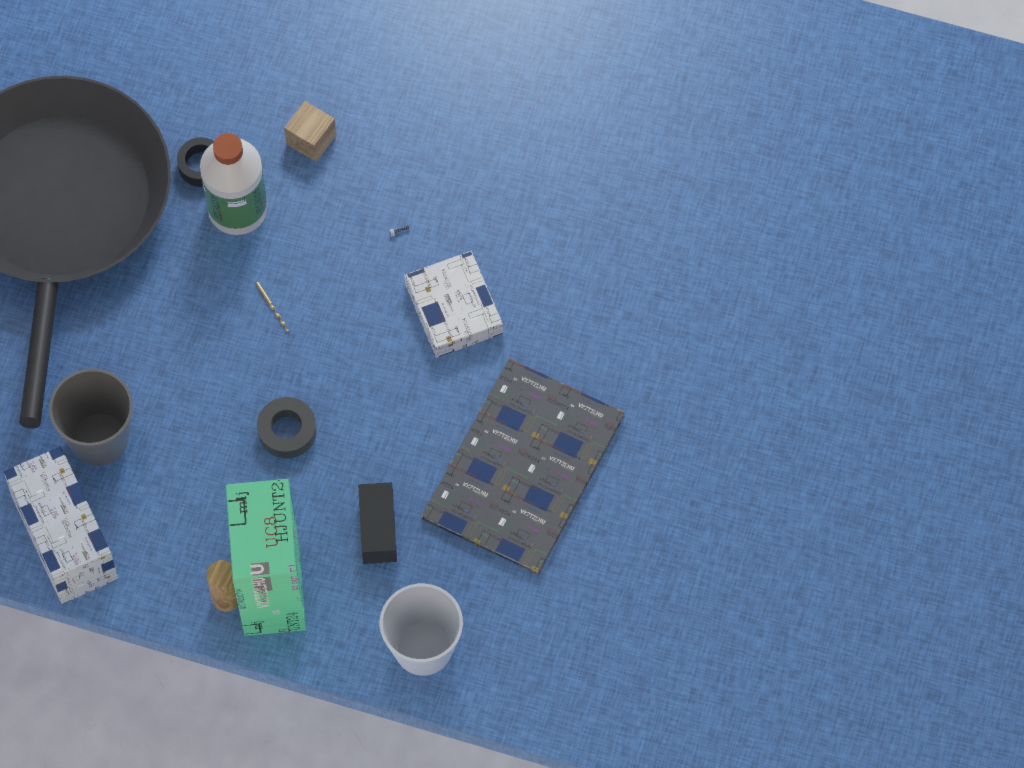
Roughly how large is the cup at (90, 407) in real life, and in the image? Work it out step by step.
Real size ≈ 9.4 cm
Opposite edges: (67, 377), (124, 450)
Size in the image = √((124 - 67)² + (450 - 377)²) = 93 px
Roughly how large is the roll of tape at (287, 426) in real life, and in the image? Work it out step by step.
Real size ≈ 6.5 cm
Opposite edges: (287, 397), (287, 457)
Size in the image = 457 - 397 = 60 px
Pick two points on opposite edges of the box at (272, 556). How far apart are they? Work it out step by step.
Real size ≈ 6.7 cm
Opposite edges: (231, 560), (299, 554)
Size in the image = √((299 - 231)² + (560 - 554)²) = 68 px
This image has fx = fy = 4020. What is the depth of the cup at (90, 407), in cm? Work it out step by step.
Distance from the camera = focal length × real size / size in the image = 4020 × 9.4 / 93 = 406.3 cm
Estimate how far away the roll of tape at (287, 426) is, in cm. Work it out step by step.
Distance from the camera = focal length × real size / size in the image = 4020 × 6.5 / 60 = 435.5 cm
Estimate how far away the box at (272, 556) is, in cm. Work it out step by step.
Distance from the camera = focal length × real size / size in the image = 4020 × 6.7 / 68 = 396.1 cm
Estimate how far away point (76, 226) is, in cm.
421.9
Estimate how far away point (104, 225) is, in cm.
421.9
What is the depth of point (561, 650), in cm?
403.4
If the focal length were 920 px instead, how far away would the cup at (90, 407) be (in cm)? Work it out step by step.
Distance from the camera = focal length × real size / size in the image = 920 × 9.4 / 93 = 93.0 cm
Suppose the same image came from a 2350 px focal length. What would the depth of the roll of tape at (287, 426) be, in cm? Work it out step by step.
Distance from the camera = focal length × real size / size in the image = 2350 × 6.5 / 60 = 254.6 cm
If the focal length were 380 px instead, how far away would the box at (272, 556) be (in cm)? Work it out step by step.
Distance from the camera = focal length × real size / size in the image = 380 × 6.7 / 68 = 37.4 cm
